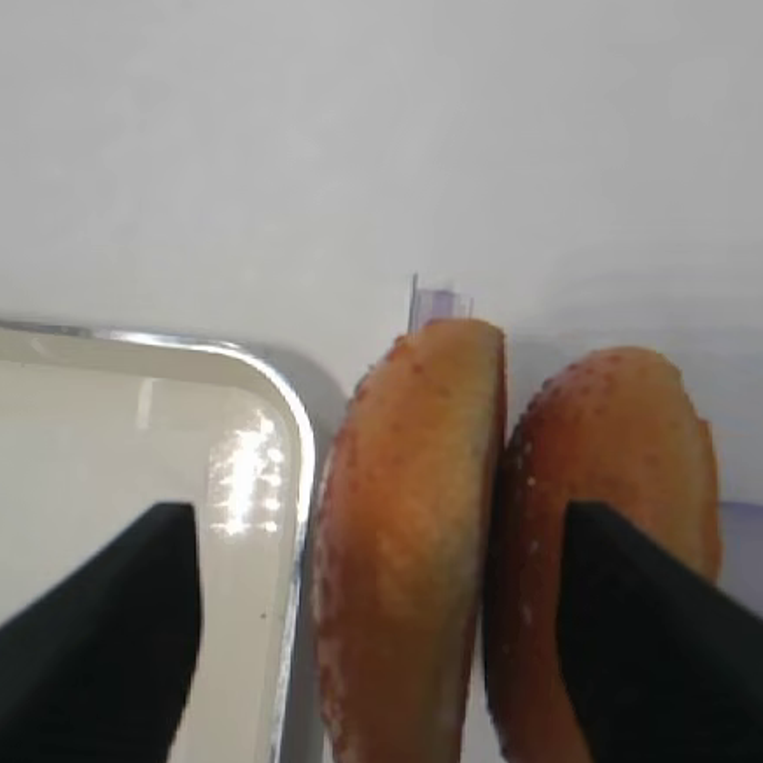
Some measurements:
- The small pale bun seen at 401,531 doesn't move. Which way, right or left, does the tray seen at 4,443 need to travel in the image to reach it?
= right
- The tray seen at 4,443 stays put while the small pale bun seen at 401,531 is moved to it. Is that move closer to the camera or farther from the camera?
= farther
